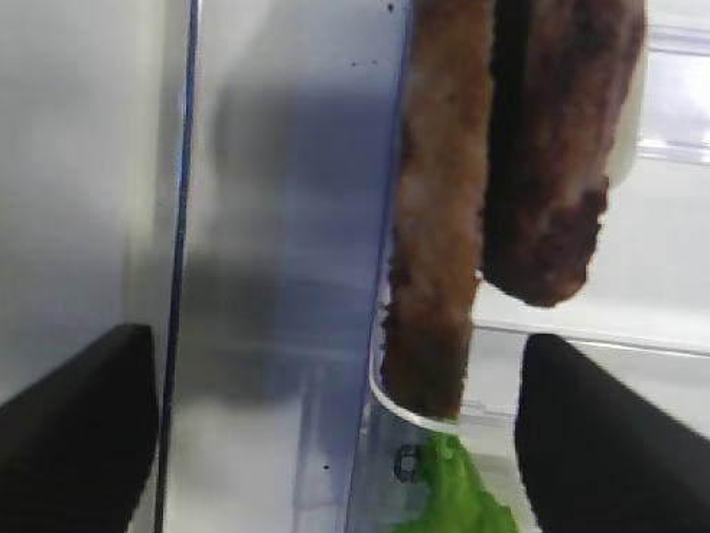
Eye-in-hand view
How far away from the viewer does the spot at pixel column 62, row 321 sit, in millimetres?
211 mm

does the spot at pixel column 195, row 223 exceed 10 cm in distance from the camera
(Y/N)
Y

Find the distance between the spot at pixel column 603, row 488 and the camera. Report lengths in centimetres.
9.1 cm

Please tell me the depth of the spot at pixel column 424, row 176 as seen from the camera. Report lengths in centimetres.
10.7 cm

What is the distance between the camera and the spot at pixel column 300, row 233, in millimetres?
204 mm

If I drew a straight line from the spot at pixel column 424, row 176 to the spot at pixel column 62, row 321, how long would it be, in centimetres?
14.6 cm

